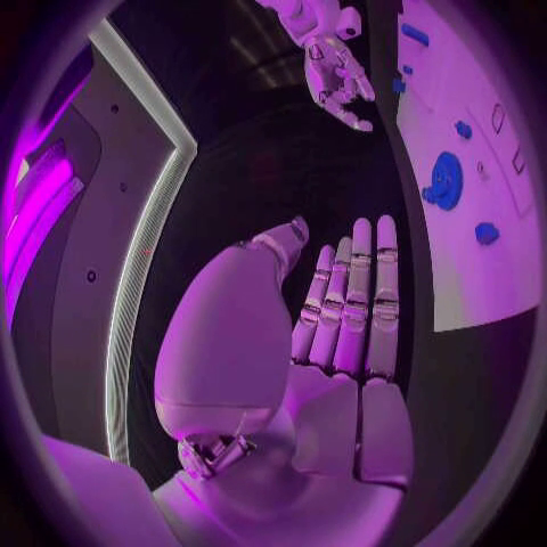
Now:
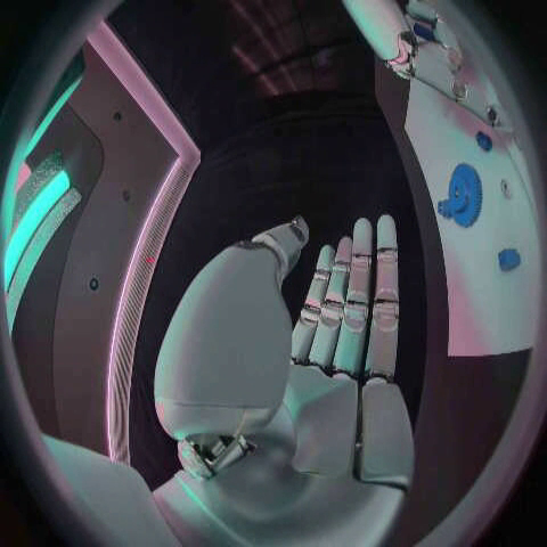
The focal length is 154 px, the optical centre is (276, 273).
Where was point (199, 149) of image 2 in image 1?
[196, 141]
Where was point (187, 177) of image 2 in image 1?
[184, 168]
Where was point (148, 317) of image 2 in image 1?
[145, 308]
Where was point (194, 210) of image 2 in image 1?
[191, 201]
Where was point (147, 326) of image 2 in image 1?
[144, 317]
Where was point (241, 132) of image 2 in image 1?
[238, 124]
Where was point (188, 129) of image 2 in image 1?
[185, 120]
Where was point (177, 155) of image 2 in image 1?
[174, 146]
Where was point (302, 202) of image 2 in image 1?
[298, 194]
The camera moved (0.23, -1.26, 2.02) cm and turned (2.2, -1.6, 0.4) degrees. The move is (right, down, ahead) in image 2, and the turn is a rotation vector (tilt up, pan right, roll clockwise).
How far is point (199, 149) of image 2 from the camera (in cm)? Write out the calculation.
Match in image 1: (196, 141)
Lens distortion: too large to triangulate
Depth by eye ≈ 142.6 cm
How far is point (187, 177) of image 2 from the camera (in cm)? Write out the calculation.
Match in image 1: (184, 168)
Lens distortion: too large to triangulate
Depth by eye ≈ 135.4 cm
